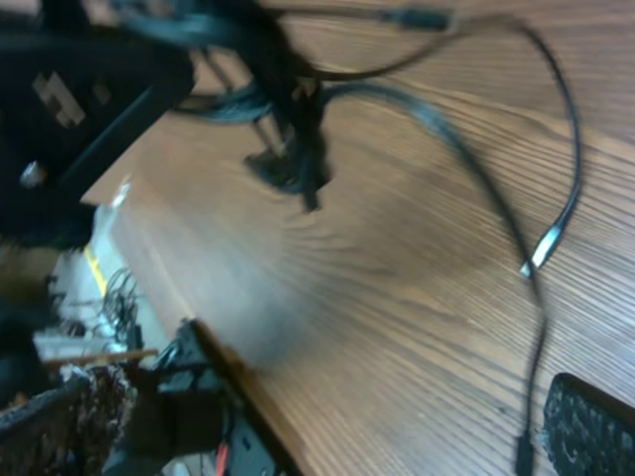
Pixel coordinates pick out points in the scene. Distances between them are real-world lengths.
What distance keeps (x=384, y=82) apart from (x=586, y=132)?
0.207 metres

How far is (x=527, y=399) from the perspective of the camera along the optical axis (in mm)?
277

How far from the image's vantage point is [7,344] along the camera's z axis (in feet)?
5.593

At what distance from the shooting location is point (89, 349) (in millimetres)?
2602

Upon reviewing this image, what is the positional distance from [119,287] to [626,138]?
2992 mm

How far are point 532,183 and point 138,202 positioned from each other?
69.3 centimetres

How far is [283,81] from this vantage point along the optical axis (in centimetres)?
16.4

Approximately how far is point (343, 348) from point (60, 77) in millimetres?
319

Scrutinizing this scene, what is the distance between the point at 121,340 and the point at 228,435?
249.2 centimetres

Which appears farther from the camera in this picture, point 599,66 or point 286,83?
point 599,66

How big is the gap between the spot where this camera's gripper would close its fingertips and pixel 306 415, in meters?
0.341

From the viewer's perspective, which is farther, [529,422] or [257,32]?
[529,422]

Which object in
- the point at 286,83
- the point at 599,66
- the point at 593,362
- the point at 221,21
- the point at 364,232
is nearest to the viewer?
the point at 221,21

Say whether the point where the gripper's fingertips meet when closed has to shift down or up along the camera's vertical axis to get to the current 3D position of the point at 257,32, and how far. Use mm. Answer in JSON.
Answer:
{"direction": "up", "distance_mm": 107}

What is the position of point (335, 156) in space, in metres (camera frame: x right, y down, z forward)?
(0.020, -0.087, 0.459)

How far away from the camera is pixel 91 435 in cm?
8.3

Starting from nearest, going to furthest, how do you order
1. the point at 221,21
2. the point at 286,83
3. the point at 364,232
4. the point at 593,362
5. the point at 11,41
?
the point at 11,41 → the point at 221,21 → the point at 286,83 → the point at 593,362 → the point at 364,232

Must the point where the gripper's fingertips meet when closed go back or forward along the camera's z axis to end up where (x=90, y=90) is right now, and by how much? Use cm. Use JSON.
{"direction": "forward", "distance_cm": 4.3}

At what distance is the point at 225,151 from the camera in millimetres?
623

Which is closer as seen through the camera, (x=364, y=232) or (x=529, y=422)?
(x=529, y=422)

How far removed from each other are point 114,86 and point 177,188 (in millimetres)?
584

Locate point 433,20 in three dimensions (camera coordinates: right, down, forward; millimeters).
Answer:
(112, -210, 406)

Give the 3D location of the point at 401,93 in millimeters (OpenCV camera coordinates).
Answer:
(82, -141, 413)

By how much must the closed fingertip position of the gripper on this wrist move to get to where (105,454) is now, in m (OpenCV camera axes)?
(-0.047, 0.009, -0.007)

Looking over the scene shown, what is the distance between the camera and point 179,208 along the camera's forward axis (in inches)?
26.89

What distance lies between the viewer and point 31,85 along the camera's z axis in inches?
5.15

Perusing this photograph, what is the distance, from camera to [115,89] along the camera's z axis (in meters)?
0.141
